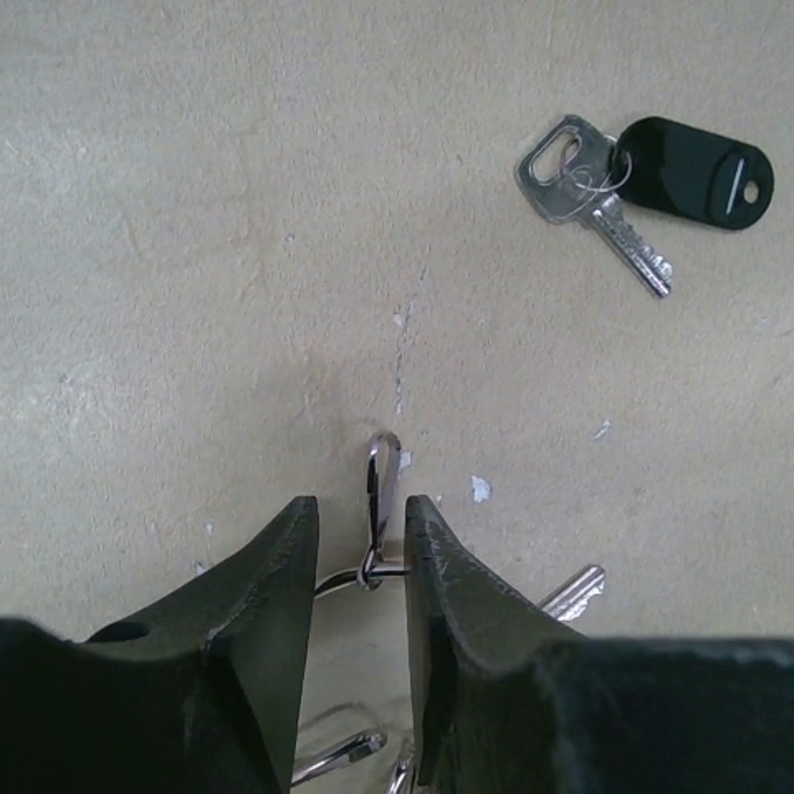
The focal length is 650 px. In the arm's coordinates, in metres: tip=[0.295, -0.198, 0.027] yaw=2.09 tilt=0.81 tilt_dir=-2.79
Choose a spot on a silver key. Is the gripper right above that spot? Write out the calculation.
Silver key: pixel (578, 194)
Spot straight below the gripper: (354, 500)
Offset right in the picture ≈ 0.057 m
Offset up in the picture ≈ 0.077 m
Picture right, in the arm's axes = (cos(yaw), sin(yaw)) = (cos(2.09), sin(2.09)) = (-0.496, 0.868)
Picture up, in the arm's axes = (-sin(yaw), cos(yaw)) = (-0.868, -0.496)
Move = offset right × picture right + offset up × picture up = 0.057 × (-0.496, 0.868) + 0.077 × (-0.868, -0.496) = (-0.095, 0.011) m
Target = tip + move = (0.295, -0.198) + (-0.095, 0.011) = (0.200, -0.187) m
Distance to move = √((-0.095)² + 0.011²) = 0.096 m
Lined up (within 0.02 m)? 0.096 ≥ 0.02, so no
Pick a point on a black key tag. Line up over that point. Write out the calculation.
Black key tag: pixel (688, 172)
Spot straight below the gripper: (354, 500)
Offset right in the picture ≈ 0.087 m
Offset up in the picture ≈ 0.083 m
Picture right, in the arm's axes = (cos(yaw), sin(yaw)) = (cos(2.09), sin(2.09)) = (-0.496, 0.868)
Picture up, in the arm's axes = (-sin(yaw), cos(yaw)) = (-0.868, -0.496)
Move = offset right × picture right + offset up × picture up = 0.087 × (-0.496, 0.868) + 0.083 × (-0.868, -0.496) = (-0.115, 0.034) m
Target = tip + move = (0.295, -0.198) + (-0.115, 0.034) = (0.180, -0.164) m
Distance to move = √((-0.115)² + 0.034²) = 0.120 m
Lined up before moving (within 0.02 m)? 0.120 ≥ 0.02, so no
